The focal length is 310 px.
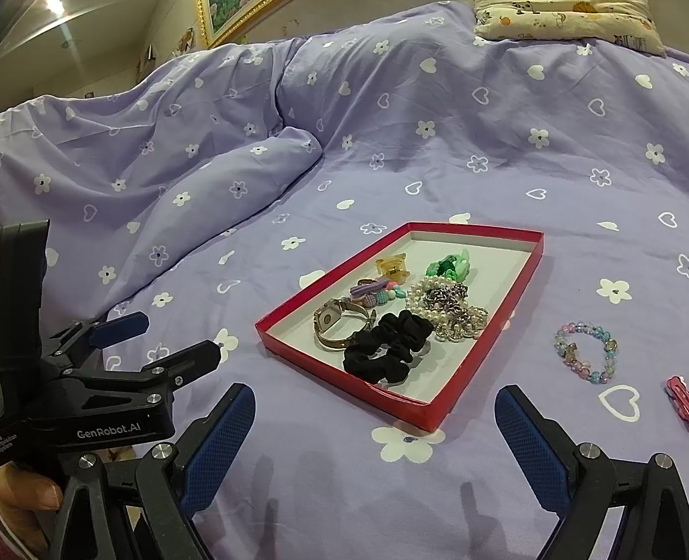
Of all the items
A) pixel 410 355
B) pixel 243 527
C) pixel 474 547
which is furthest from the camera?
pixel 410 355

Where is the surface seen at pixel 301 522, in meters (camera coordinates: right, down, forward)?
(-0.027, 0.131, 0.128)

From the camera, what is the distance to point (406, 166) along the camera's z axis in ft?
2.028

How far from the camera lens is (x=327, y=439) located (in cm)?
17.7

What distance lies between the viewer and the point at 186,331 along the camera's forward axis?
1.235 ft

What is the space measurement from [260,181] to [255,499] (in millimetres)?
708

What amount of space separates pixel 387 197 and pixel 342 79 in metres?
0.385

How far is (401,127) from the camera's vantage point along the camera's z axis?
0.615 metres

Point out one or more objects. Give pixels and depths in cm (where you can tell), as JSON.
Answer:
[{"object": "metal bangle watch", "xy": [339, 329]}, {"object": "glossy pink hair clip", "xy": [687, 406]}, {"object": "cream pillow", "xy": [565, 2]}, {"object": "glassy pastel bead bracelet", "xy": [586, 350]}, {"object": "ruffled black fabric scrunchie", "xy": [386, 350]}, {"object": "shallow red cardboard tray", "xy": [495, 317], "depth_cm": 21.4}]

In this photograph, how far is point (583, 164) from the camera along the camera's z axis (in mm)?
402

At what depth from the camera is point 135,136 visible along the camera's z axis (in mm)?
603

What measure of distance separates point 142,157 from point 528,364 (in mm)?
901

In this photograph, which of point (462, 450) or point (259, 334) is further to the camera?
point (259, 334)

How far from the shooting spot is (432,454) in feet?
0.489

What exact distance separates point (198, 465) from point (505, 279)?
323 millimetres

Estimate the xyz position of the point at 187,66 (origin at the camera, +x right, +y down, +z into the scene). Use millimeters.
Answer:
(-511, -676, 699)

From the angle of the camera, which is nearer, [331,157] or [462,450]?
[462,450]

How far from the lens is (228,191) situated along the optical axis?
26.63 inches
